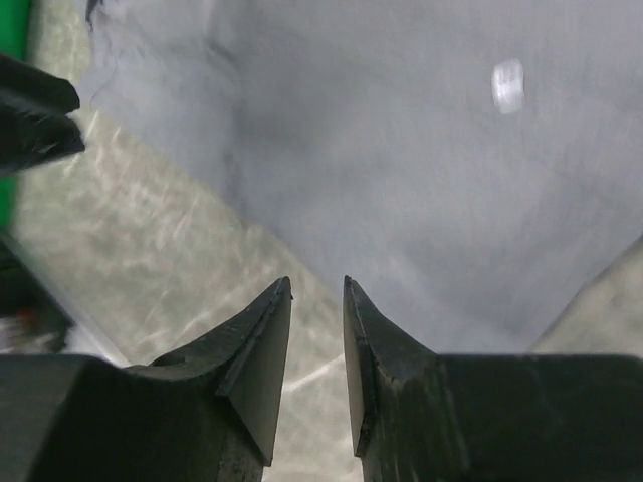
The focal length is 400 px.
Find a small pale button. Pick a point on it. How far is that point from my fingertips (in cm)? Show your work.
Where the fingertips would meet: at (315, 288), depth ≈ 14.9 cm
Small pale button: at (508, 86), depth ≈ 19.0 cm
Ahead = object depth − fingertip depth = 19.0 − 14.9 = 4.1 cm
Right of the fingertips ≈ 9.3 cm
Down from the fingertips ≈ -9.2 cm
Total distance = √(ahead² + right² + down²) = √(4.1² + 9.3² + (-9.2)²) = 13.7 cm
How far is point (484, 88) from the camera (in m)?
0.196
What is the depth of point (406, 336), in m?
0.091
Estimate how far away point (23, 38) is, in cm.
37.4
